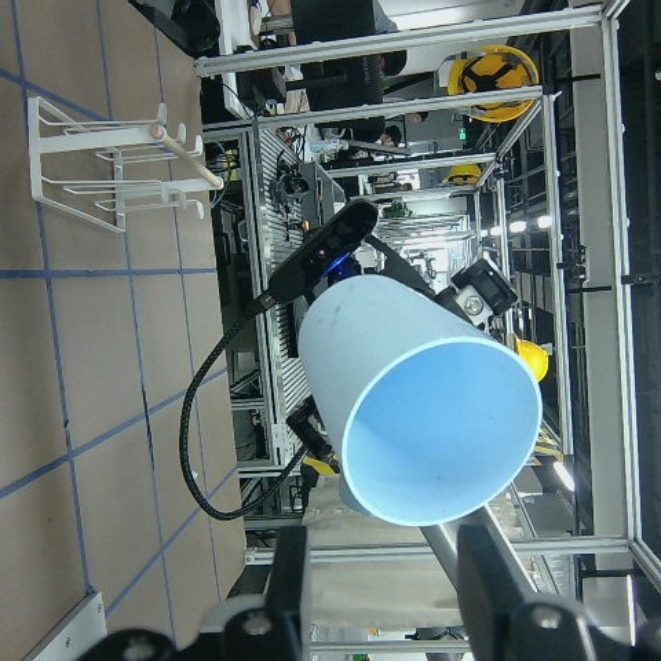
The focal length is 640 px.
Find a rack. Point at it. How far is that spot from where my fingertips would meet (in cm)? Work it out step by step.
Where the fingertips would meet: pixel (384, 561), depth ≈ 16.0 cm
Rack: pixel (94, 137), depth ≈ 80.4 cm
Forward = object depth - fingertip depth = 80.4 - 16.0 = 64.4 cm
Right of the fingertips ≈ -31.9 cm
Down from the fingertips ≈ -30.1 cm
Straight-line distance = √(forward² + right² + down²) = √(64.4² + (-31.9)² + (-30.1)²) = 77.9 cm
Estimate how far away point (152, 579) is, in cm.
105.5
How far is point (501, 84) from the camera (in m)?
2.011
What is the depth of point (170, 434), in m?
1.175
